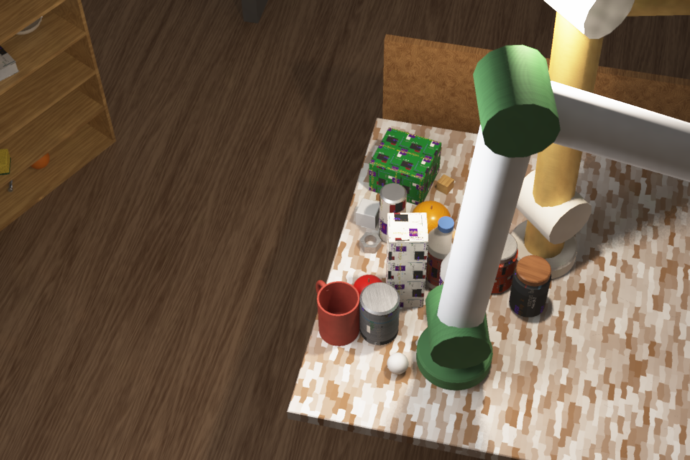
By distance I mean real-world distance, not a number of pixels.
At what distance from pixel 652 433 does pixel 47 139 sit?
203.1 centimetres

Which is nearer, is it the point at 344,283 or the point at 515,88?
the point at 515,88

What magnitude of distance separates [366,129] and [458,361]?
162.9cm

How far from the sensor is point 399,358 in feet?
6.750

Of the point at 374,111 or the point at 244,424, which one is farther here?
the point at 374,111

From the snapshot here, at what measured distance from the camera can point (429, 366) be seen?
6.730 ft

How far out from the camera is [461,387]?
2.048 metres

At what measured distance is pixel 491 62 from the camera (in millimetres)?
1564

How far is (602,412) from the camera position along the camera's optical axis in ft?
6.650

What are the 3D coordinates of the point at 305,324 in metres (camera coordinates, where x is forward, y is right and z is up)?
(3.064, -0.109, -0.259)

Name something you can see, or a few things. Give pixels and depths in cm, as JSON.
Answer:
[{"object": "box", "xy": [405, 164], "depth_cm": 229.5}, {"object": "cube", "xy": [368, 213], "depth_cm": 227.1}]

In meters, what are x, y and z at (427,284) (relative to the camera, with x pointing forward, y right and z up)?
(2.207, 0.163, -0.107)

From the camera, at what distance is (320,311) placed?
206.1 centimetres

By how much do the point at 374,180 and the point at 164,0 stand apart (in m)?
1.876

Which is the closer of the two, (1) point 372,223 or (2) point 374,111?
(1) point 372,223

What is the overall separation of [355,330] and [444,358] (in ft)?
0.659

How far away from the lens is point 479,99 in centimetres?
156.4

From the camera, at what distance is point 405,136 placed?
7.687 ft
